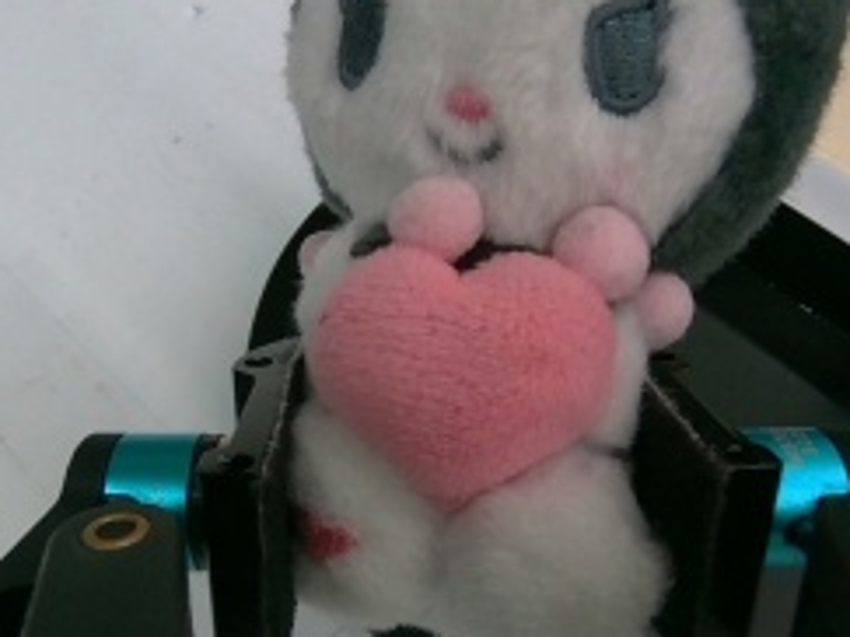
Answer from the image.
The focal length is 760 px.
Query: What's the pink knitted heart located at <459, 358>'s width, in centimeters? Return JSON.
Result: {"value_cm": 2.8}
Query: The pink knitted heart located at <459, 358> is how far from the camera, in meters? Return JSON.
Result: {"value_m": 0.072}
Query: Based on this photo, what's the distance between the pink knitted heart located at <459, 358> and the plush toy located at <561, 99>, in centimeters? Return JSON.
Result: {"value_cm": 2.7}
